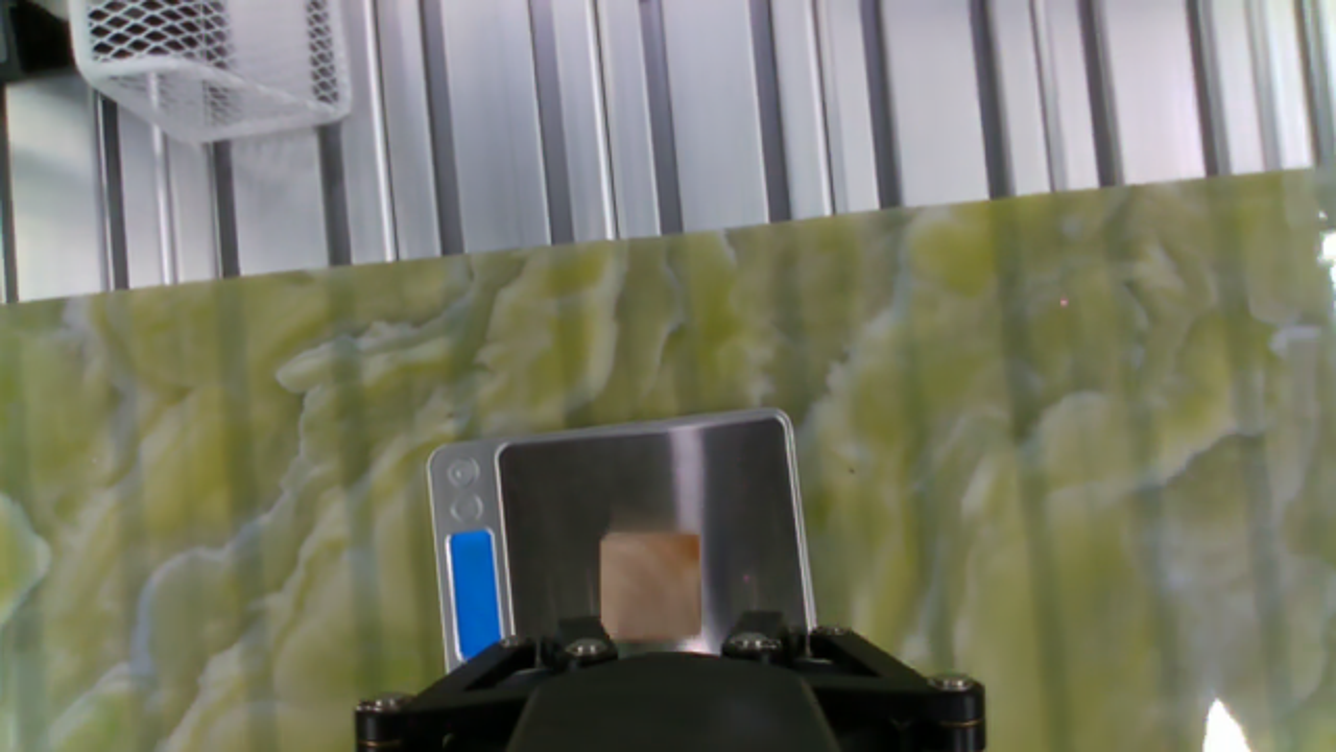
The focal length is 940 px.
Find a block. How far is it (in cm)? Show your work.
Location: (652, 581)
Edges: (600, 588), (700, 588)
Size in pixels = 700 - 600 = 100 px
Actual size: about 3.1 cm
Distance = focal length * actual size / size in pixels = 940 * 3.1 / 100 = 29.1 cm
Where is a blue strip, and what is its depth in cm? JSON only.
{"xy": [474, 592], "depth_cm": 32.4}
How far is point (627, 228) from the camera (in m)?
0.343
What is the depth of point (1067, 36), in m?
0.347
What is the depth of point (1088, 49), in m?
0.347
